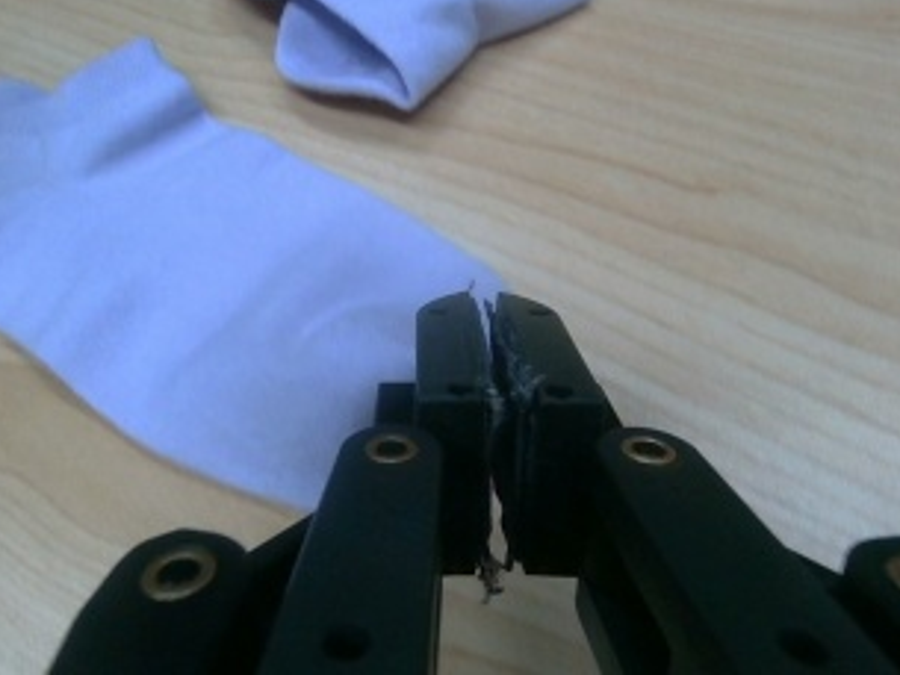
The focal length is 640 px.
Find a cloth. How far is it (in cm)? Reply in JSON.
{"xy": [208, 281], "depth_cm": 15.8}
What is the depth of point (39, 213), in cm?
17.0
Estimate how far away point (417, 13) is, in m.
0.173
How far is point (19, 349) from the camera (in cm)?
15.6
